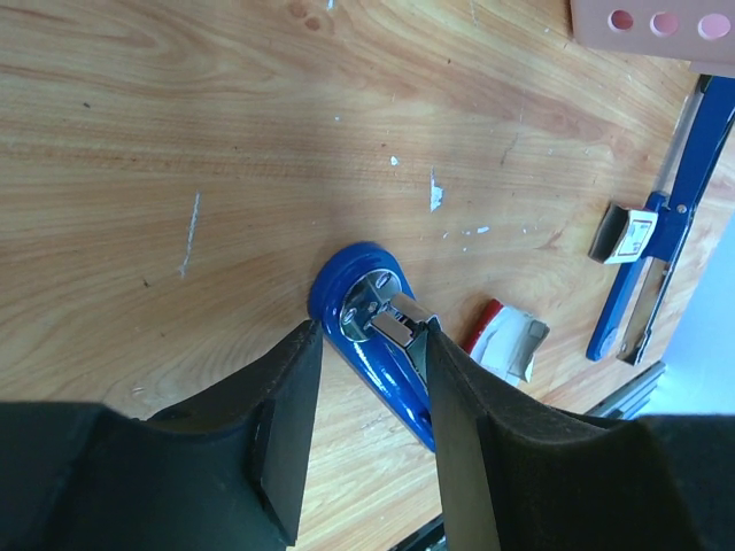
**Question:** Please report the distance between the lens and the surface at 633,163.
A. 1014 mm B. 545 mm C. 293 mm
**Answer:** C

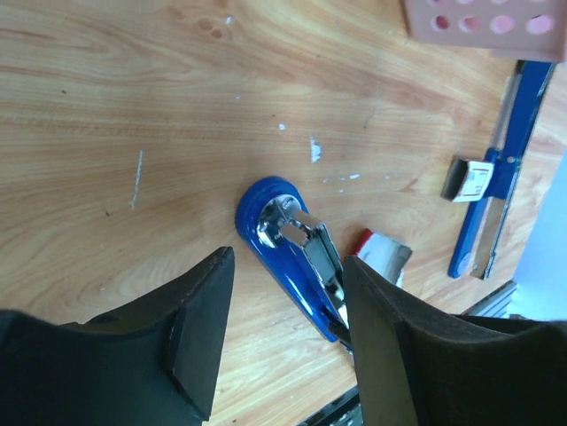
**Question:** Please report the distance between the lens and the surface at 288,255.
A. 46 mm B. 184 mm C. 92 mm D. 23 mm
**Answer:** B

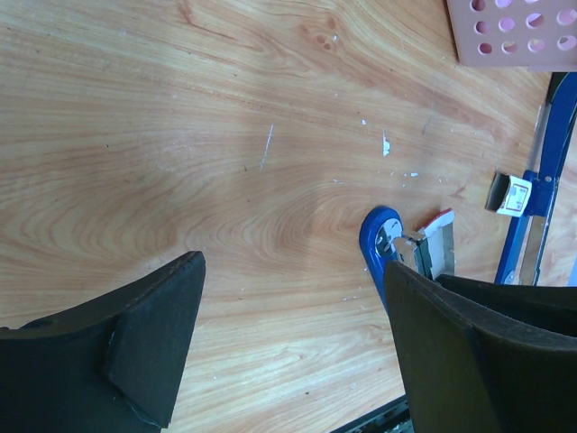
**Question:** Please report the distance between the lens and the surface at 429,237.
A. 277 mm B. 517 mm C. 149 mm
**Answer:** A

